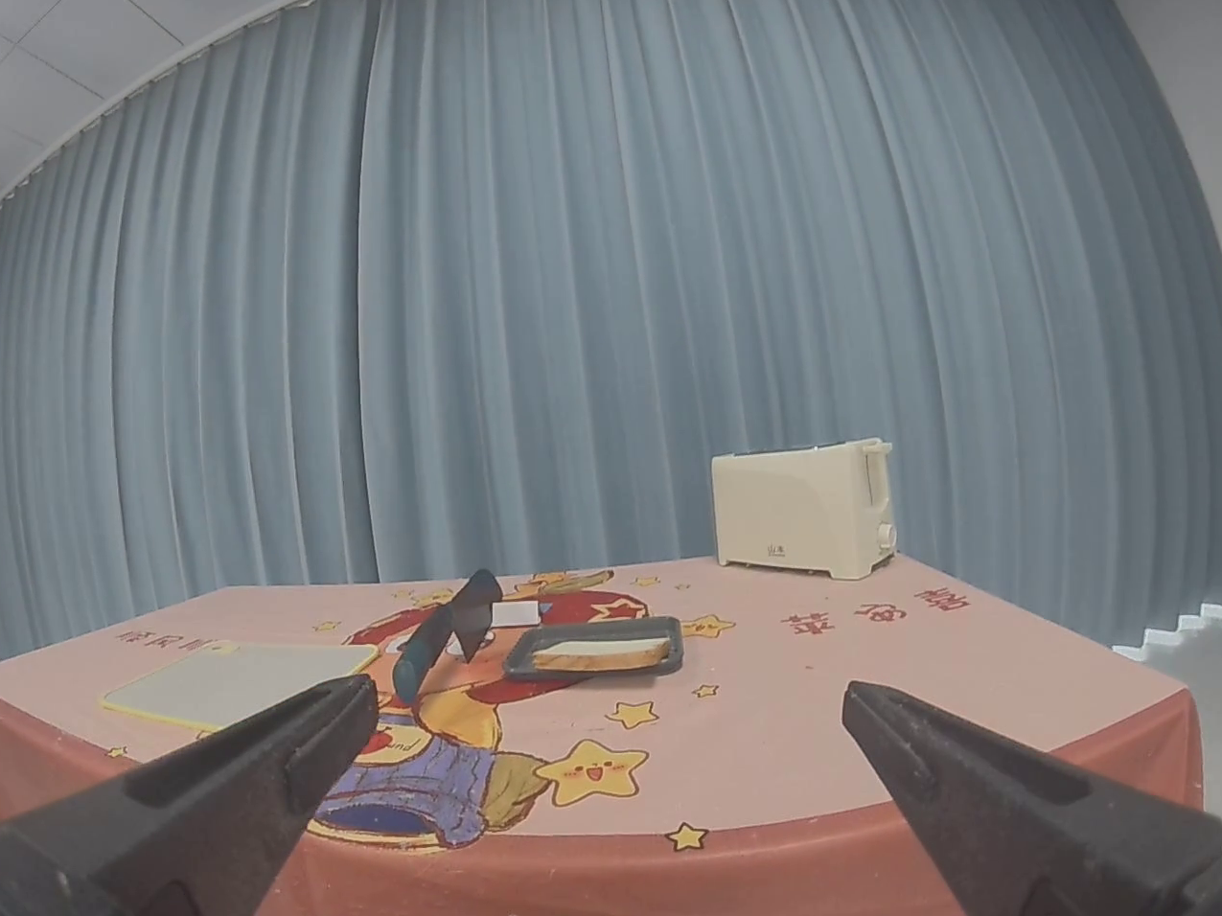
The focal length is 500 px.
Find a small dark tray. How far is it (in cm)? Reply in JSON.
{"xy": [656, 624], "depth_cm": 47.6}
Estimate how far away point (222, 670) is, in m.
0.41
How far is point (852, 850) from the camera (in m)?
0.17
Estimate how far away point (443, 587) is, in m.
0.74
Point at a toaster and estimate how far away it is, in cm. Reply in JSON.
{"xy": [809, 506], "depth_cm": 57.9}
